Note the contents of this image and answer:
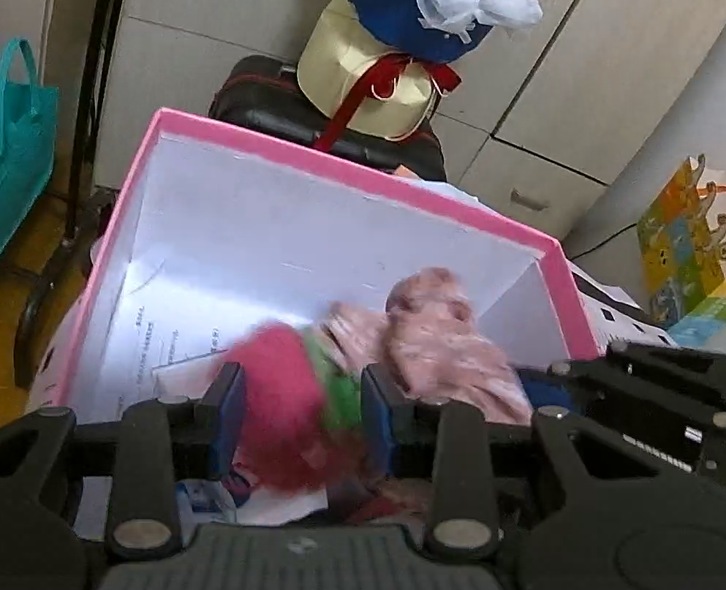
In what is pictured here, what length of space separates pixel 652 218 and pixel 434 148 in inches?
17.54

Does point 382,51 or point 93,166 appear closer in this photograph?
point 382,51

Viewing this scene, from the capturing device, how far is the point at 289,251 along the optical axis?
268mm

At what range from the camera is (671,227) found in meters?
0.836

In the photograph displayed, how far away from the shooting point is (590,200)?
1176mm

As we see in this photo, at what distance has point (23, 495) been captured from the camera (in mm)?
60

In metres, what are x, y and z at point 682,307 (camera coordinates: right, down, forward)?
(0.521, 0.030, 0.778)

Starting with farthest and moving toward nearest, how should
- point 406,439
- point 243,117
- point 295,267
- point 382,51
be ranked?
point 243,117 > point 382,51 > point 295,267 > point 406,439

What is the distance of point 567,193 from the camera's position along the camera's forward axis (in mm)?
1152

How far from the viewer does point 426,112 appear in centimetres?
72.9

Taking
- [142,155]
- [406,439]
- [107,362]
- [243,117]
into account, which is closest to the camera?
[406,439]

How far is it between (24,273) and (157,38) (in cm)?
52.7

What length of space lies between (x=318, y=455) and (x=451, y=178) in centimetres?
100.8

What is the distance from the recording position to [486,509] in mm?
69

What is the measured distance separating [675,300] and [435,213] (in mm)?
736

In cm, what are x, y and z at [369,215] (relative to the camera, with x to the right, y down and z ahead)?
(0.3, -3.7, 25.2)

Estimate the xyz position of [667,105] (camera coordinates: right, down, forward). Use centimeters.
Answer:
(66.3, -38.2, 98.2)

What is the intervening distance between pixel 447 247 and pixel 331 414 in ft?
0.473

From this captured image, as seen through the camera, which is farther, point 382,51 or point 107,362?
point 382,51

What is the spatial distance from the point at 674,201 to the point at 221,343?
2.806ft

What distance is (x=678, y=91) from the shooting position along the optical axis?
95.3cm

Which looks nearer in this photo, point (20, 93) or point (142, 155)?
point (142, 155)

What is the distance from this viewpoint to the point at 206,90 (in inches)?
34.47
